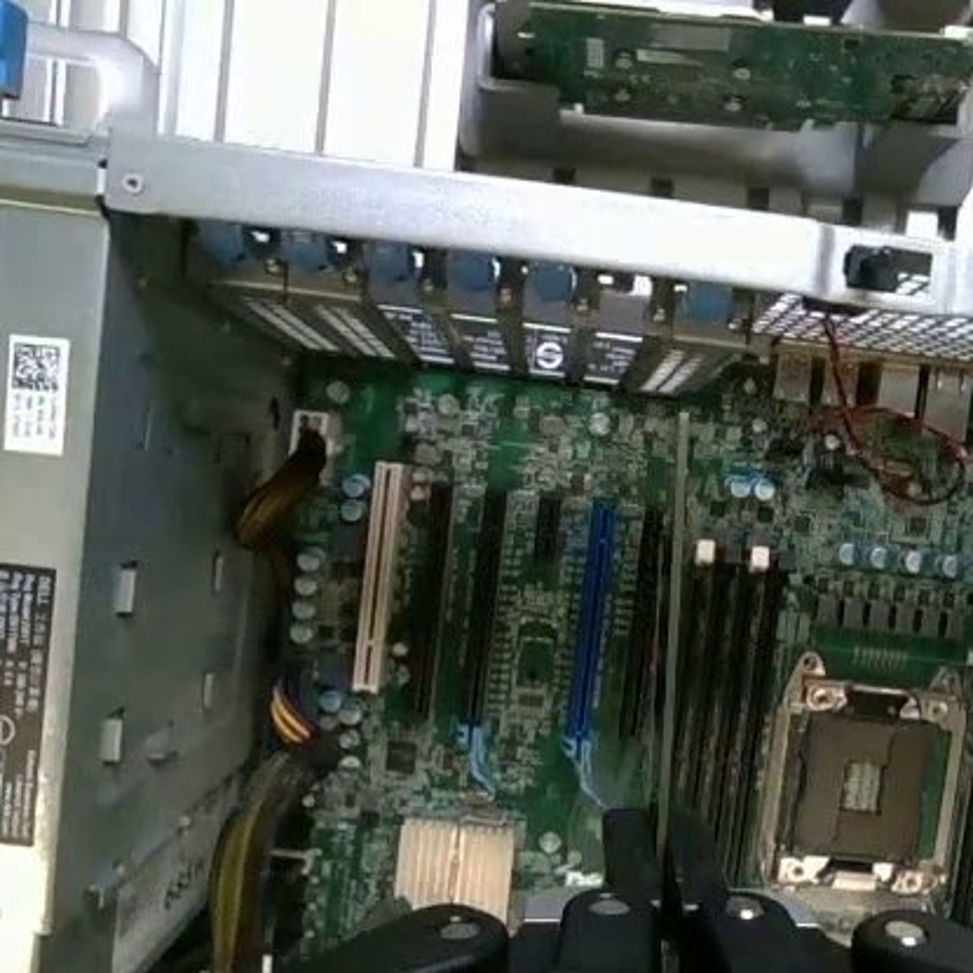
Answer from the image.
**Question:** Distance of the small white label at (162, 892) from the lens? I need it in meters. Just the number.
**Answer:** 0.287

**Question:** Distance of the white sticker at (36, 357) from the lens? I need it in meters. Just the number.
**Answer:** 0.205

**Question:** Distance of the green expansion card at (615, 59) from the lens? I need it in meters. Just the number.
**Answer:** 0.315

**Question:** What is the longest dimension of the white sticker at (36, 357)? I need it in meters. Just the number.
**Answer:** 0.026

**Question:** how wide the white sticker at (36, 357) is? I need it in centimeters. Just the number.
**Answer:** 1.3

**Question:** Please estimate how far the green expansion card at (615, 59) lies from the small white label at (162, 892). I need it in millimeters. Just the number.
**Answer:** 313

